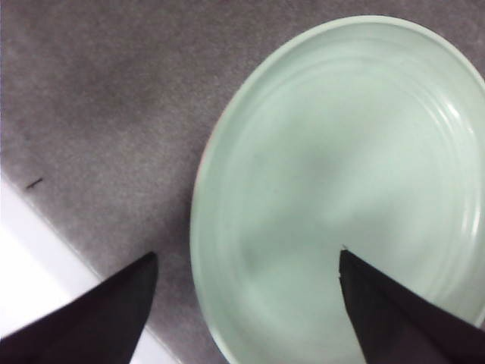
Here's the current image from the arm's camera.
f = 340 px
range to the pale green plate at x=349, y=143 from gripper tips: 11.5 centimetres.
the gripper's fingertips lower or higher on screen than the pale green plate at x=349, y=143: Lower.
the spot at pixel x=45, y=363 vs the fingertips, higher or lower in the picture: Lower.
